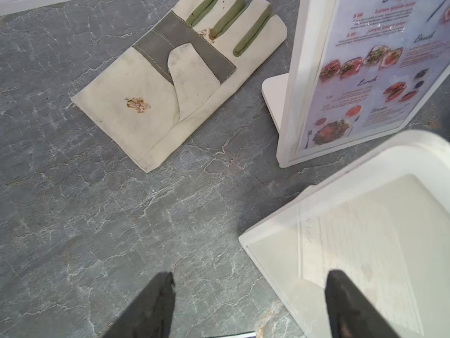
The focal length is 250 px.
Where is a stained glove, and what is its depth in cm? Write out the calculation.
Location: (171, 79)
Endpoints: (110, 137), (247, 4)
Size in the image = sqrt((247 - 110)^2 + (137 - 4)^2) = 191 px
Physical size ≈ 24.4 cm
Distance = focal length * physical size / size in the image = 250 * 24.4 / 191 = 31.9 cm
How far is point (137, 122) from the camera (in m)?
0.291
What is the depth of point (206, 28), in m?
0.330
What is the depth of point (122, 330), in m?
0.066
